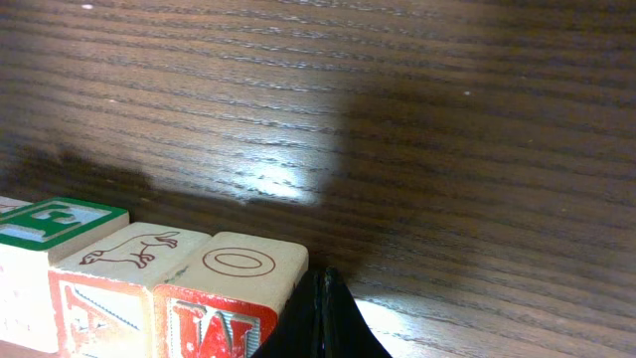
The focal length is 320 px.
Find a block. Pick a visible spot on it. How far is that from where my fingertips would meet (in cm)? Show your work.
Where the fingertips would meet: at (314, 296), depth ≈ 9.5 cm
Block: at (222, 296), depth ≈ 7.4 cm
Ahead = object depth − fingertip depth = 7.4 − 9.5 = -2.1 cm
Right of the fingertips ≈ -2.1 cm
Down from the fingertips ≈ -0.8 cm
Straight-line distance = √(ahead² + right² + down²) = √((-2.1)² + (-2.1)² + (-0.8)²) = 3.1 cm
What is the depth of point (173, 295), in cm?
7.5
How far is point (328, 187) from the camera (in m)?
0.089
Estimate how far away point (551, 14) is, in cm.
7.0
